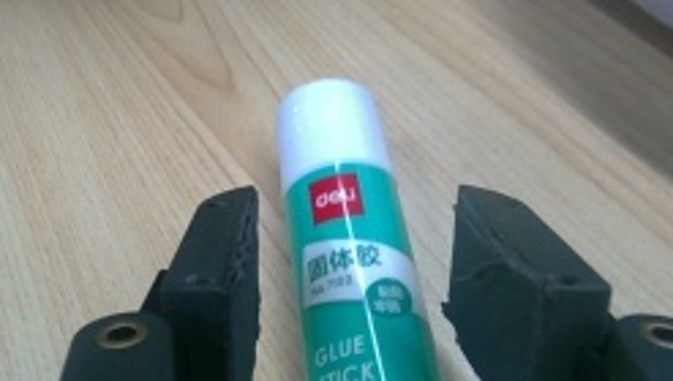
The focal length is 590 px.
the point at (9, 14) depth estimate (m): 0.208
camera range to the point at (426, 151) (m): 0.156
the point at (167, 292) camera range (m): 0.070
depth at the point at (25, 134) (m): 0.171
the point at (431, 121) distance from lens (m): 0.162
